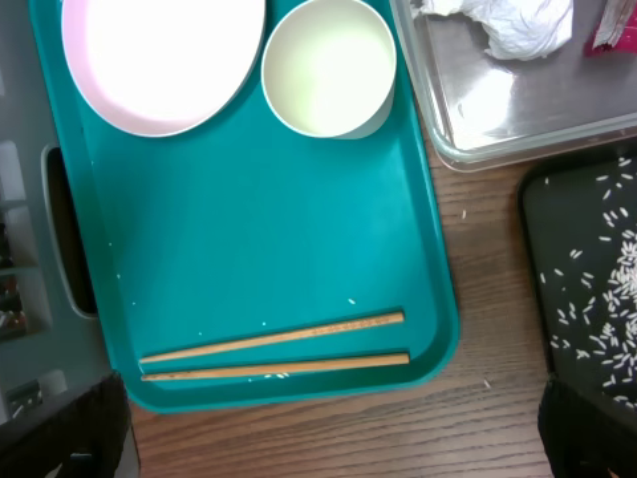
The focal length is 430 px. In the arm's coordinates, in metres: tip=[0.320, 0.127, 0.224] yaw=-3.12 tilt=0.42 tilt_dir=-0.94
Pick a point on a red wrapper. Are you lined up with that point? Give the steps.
Red wrapper: pixel (629, 20)
Spot straight below the gripper: (410, 258)
Gap right in the picture: about 0.118 m
Gap up in the picture: about 0.139 m
Picture right, in the arm's axes = (cos(yaw), sin(yaw)) = (cos(-3.12), sin(-3.12)) = (-1.000, -0.022)
Picture up, in the arm's axes = (-sin(yaw), cos(yaw)) = (0.022, -1.000)
Move = gap right * picture right + gap up * picture up = 0.118 * (-1.000, -0.022) + 0.139 * (0.022, -1.000) = (-0.115, -0.142) m
Target = tip + move = (0.320, 0.127) + (-0.115, -0.142) = (0.205, -0.015) m
Distance to move = sqrt((-0.115)^2 + (-0.142)^2) = 0.183 m
Lined up (within 0.02 m)? 0.183 >= 0.02, so no
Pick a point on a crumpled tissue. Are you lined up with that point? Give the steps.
Crumpled tissue: pixel (511, 24)
Spot straight below the gripper: (410, 258)
Gap right in the picture: about 0.059 m
Gap up in the picture: about 0.146 m
Picture right, in the arm's axes = (cos(yaw), sin(yaw)) = (cos(-3.12), sin(-3.12)) = (-1.000, -0.022)
Picture up, in the arm's axes = (-sin(yaw), cos(yaw)) = (0.022, -1.000)
Move = gap right * picture right + gap up * picture up = 0.059 * (-1.000, -0.022) + 0.146 * (0.022, -1.000) = (-0.056, -0.147) m
Target = tip + move = (0.320, 0.127) + (-0.056, -0.147) = (0.264, -0.020) m
Distance to move = sqrt((-0.056)^2 + (-0.147)^2) = 0.157 m
Lined up (within 0.02 m)? 0.157 >= 0.02, so no
